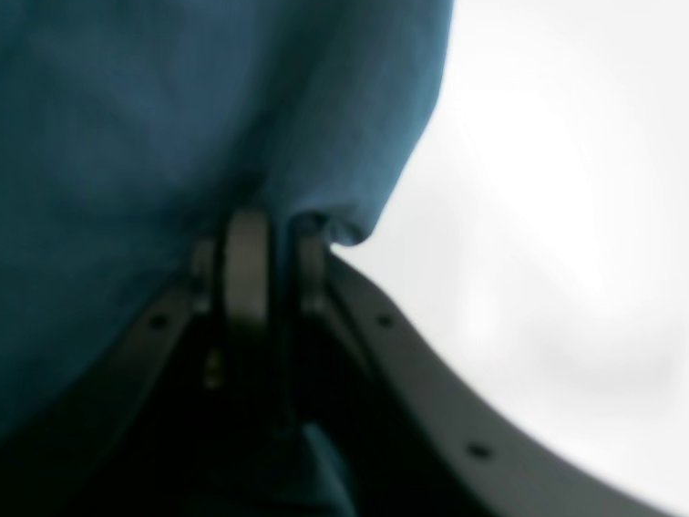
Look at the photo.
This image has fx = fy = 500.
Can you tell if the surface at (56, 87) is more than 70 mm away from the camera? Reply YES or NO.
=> YES
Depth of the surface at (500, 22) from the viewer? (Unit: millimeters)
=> 143 mm
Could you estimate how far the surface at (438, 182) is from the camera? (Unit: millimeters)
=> 133 mm
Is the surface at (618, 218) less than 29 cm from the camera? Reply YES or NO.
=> YES
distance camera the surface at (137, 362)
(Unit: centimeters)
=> 7.1 cm
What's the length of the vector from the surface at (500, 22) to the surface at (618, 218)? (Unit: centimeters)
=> 6.0 cm
